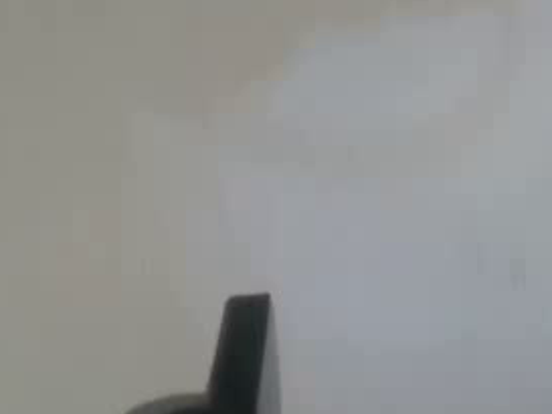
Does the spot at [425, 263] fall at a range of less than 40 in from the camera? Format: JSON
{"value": true}
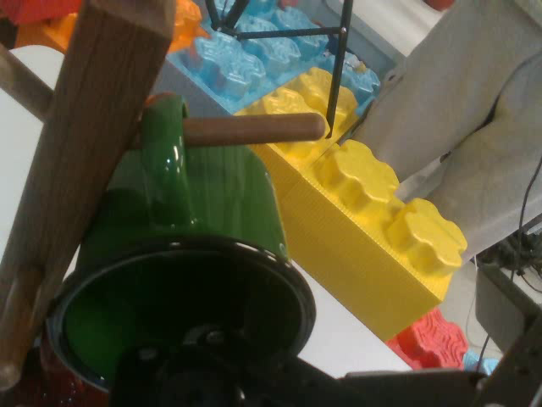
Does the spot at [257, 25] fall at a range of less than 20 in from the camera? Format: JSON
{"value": false}
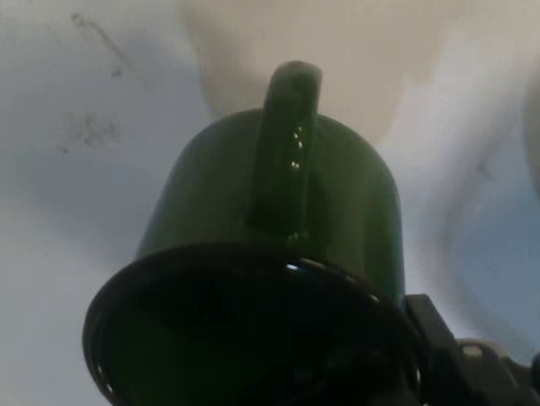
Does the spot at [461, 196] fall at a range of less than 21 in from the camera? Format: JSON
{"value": true}
